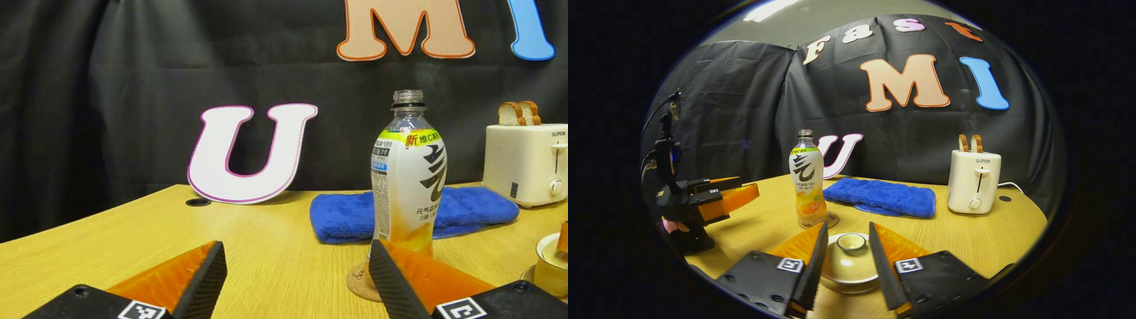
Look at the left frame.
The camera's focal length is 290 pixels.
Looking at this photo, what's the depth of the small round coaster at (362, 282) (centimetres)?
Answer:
I'd estimate 23.5 cm.
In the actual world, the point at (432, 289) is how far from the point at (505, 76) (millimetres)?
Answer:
Roughly 714 mm in a straight line.
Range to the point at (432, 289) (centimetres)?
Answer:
The camera is 8.9 cm from the point at (432, 289).
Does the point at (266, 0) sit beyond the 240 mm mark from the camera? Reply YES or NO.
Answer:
YES
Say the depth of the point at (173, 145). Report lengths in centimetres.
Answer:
Maybe 67.1 cm.
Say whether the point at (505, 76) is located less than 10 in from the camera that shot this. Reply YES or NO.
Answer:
NO
